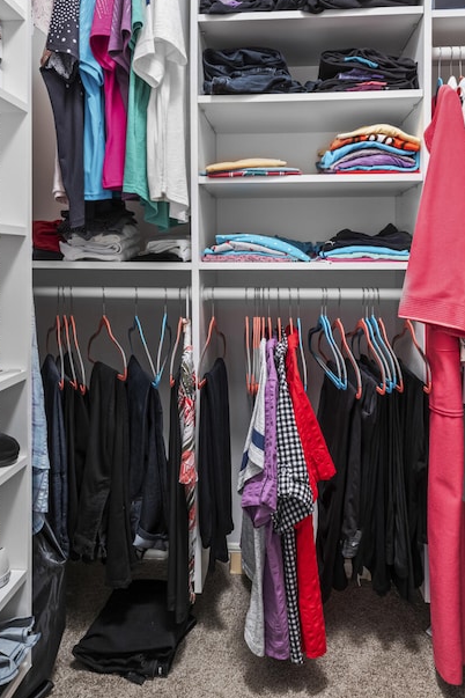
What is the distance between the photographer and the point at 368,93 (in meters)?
1.52

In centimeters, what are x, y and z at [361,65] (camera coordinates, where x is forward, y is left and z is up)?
(157, -41, 90)

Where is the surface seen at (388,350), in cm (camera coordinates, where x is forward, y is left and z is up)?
(165, -48, 0)

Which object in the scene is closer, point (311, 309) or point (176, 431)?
point (176, 431)

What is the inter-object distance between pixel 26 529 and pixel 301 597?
77 centimetres

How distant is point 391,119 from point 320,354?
2.86 feet

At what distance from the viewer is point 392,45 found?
1.74 meters

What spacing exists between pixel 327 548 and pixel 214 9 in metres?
1.66

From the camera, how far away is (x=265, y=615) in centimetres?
161

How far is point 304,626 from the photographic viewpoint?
1.60m

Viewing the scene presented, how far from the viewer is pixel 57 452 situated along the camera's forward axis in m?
1.72

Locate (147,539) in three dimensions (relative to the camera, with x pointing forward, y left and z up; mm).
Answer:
(1729, 252, -565)

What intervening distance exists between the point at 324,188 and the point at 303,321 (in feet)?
1.72

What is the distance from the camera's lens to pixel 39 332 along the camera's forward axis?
217cm

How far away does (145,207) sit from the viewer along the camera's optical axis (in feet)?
5.74

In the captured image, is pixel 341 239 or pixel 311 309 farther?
pixel 311 309

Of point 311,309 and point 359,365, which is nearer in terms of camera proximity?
point 359,365

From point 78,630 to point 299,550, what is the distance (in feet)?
2.66

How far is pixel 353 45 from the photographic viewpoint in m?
1.73

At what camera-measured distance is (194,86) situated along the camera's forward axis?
5.20 feet

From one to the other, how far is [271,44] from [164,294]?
0.94m
